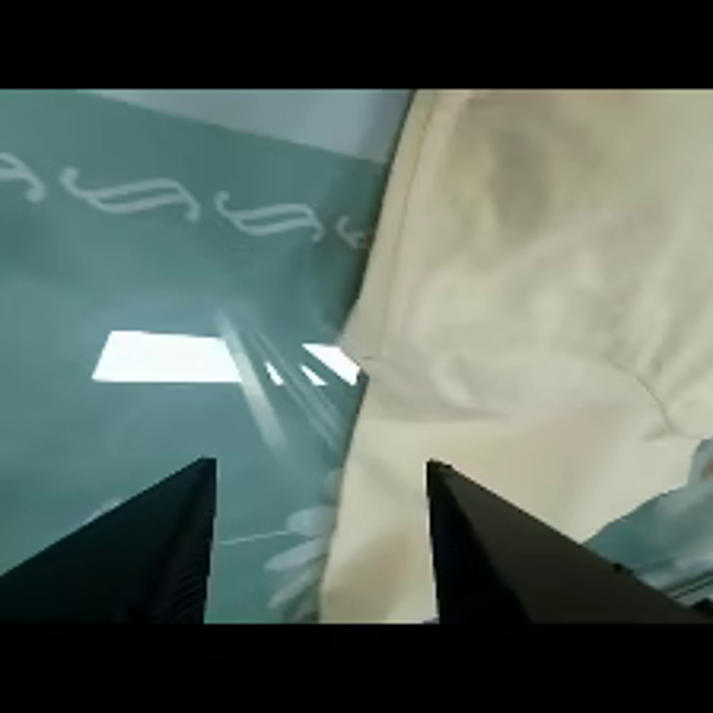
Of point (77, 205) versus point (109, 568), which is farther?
point (77, 205)

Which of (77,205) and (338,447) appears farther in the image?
(338,447)

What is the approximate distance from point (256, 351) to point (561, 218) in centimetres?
11.6

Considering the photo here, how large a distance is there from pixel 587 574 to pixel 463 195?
0.16 metres

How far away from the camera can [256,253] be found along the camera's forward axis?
195 millimetres

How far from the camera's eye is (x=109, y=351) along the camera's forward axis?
0.19 meters

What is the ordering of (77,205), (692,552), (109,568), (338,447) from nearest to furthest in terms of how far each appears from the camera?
(109,568), (77,205), (338,447), (692,552)

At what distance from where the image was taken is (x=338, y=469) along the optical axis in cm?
27.2

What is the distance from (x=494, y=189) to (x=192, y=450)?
0.392 ft

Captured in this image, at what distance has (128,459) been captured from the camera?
21.2 cm

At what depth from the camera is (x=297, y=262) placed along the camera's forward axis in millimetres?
205

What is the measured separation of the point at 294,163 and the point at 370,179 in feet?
0.08

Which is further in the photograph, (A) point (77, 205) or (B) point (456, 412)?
(B) point (456, 412)

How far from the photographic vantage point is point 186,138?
167mm

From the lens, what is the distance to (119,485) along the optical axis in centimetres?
21.6

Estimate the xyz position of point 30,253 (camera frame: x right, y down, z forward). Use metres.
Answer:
(-0.064, -0.025, 0.162)

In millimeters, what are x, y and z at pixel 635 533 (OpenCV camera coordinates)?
(203, 111, 513)

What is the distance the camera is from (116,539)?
0.279 ft

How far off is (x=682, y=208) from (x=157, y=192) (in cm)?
21.4

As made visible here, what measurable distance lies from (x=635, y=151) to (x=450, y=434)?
0.401 ft

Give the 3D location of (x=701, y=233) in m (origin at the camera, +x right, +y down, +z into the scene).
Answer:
(0.151, -0.055, 0.312)

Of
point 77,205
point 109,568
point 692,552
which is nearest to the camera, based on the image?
point 109,568

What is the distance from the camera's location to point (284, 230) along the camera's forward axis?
0.20 metres
